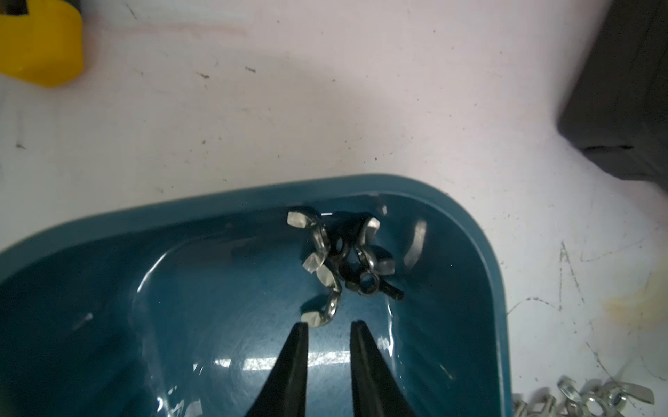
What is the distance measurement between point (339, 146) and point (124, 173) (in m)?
0.108

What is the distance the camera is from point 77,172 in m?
0.109

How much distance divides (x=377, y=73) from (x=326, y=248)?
0.319 feet

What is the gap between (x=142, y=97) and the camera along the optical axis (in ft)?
0.366

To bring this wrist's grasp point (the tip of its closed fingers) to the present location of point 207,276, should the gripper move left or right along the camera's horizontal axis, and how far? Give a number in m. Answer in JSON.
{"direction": "left", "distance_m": 0.064}

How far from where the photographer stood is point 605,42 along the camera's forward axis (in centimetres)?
14.9

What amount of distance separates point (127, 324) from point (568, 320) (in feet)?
0.954

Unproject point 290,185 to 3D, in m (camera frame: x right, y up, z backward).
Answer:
(-0.011, 0.005, -0.064)

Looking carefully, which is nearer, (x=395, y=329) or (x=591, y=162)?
(x=395, y=329)

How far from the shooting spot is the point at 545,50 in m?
0.156

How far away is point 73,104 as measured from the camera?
0.106 m

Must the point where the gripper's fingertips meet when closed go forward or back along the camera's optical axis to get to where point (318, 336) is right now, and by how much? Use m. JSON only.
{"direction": "forward", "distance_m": 0.044}

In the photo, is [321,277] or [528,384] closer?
[321,277]

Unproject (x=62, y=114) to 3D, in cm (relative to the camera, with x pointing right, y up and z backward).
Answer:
(-12.1, 3.8, -10.6)

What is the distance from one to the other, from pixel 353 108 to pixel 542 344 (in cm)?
21.7

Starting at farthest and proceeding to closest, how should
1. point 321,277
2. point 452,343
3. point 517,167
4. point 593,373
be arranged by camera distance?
point 593,373 > point 517,167 > point 321,277 > point 452,343

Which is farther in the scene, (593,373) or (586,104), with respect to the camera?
(593,373)

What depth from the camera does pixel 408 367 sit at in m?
0.144

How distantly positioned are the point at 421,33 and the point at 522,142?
0.096 m

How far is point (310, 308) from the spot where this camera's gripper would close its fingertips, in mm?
42

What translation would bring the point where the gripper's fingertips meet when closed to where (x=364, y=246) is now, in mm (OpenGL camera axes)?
(19, 28, -34)

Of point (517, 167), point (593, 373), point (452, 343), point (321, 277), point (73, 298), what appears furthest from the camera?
point (593, 373)

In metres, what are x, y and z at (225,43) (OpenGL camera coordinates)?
(-0.052, 0.075, -0.117)

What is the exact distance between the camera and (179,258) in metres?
0.117

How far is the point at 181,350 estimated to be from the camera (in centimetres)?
12.3

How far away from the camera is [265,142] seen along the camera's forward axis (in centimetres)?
12.5

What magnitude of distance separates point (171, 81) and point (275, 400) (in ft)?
0.434
